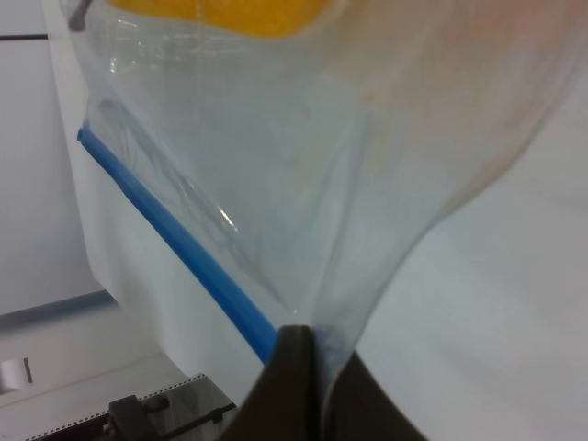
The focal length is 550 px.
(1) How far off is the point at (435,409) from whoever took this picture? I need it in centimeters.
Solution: The camera is 20 cm from the point at (435,409).
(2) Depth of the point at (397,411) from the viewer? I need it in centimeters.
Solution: 8 cm, roughly.
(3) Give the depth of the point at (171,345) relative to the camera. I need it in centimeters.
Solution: 51 cm from the camera.
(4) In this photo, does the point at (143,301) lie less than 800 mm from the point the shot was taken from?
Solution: yes
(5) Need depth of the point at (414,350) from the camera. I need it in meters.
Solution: About 0.20 m from the camera.
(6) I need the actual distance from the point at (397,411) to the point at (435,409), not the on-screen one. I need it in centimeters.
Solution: Just about 13 cm.
